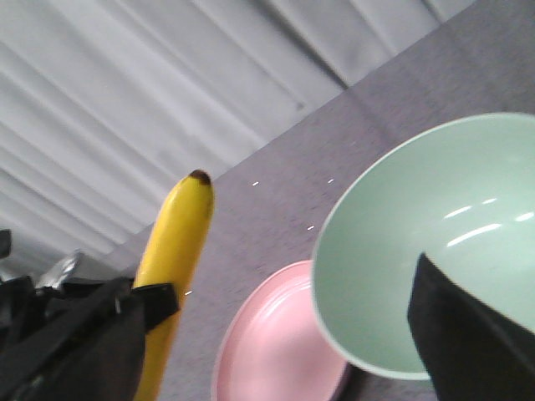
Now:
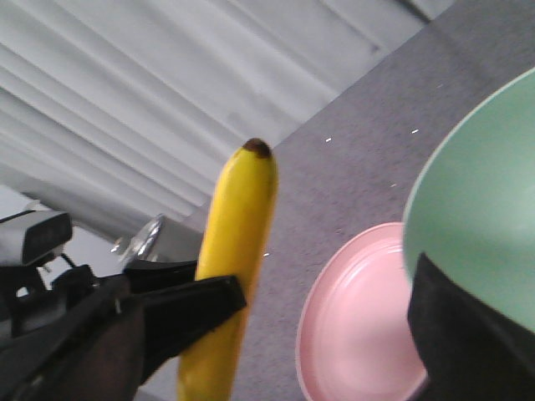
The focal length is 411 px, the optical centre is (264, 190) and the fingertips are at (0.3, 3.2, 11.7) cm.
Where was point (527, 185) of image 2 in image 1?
[414, 229]
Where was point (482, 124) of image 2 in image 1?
[380, 176]
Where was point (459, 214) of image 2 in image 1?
[359, 248]
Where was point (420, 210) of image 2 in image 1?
[328, 240]
